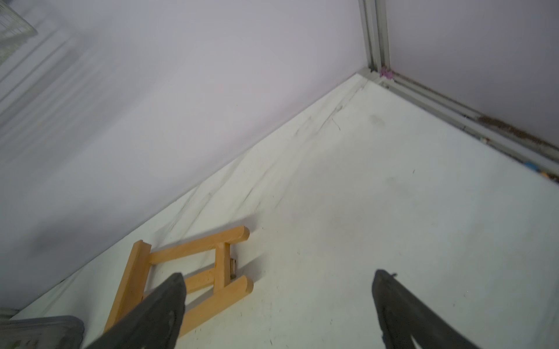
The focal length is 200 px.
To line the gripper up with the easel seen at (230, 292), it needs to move 2.3 inches to the left.
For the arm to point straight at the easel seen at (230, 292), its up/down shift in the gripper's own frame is 6.0 inches down.
